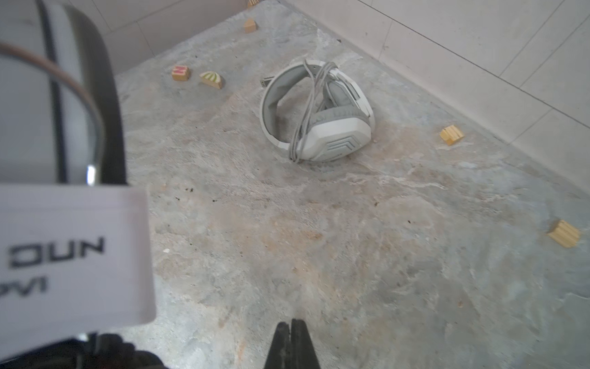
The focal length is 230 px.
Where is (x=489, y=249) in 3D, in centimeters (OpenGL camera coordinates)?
(30.9, -9.7, -36.3)

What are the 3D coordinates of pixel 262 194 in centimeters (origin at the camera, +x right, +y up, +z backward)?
(-5.8, -1.8, -40.1)

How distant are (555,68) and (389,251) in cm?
38.0

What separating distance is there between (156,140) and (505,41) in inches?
25.40

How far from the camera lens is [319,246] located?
1.174 feet

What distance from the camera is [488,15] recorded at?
417 mm

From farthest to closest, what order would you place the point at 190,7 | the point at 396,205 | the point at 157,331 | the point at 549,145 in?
the point at 190,7, the point at 549,145, the point at 396,205, the point at 157,331

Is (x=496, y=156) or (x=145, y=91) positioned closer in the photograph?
(x=496, y=156)

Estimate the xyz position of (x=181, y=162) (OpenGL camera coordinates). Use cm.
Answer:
(-21.2, 3.6, -42.8)

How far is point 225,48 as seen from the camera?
587 millimetres

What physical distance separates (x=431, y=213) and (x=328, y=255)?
0.633ft

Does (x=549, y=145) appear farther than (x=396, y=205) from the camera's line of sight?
Yes

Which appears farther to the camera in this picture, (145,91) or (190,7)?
(190,7)

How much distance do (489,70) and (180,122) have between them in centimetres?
60.1

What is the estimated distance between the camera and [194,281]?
33.0 cm

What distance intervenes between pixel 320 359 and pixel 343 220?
18.9 centimetres

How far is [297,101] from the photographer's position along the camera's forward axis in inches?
20.02

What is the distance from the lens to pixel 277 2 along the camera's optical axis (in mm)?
687

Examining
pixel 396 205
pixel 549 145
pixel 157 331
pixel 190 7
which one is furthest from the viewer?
pixel 190 7

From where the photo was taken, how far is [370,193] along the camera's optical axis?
0.405m

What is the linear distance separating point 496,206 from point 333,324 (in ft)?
1.117

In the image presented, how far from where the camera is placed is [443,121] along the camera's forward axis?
1.605 ft

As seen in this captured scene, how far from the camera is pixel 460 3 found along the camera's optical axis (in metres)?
0.436
